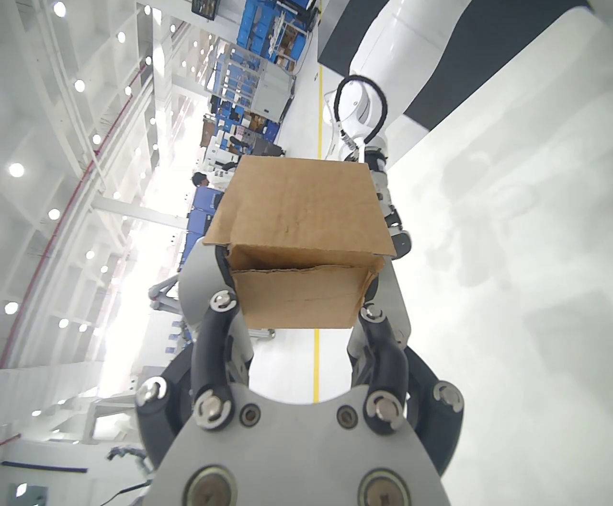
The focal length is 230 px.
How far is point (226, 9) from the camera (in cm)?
496.5
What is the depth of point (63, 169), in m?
4.666
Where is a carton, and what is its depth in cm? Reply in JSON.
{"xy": [302, 216], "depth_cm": 11.0}
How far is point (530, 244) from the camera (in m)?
0.354
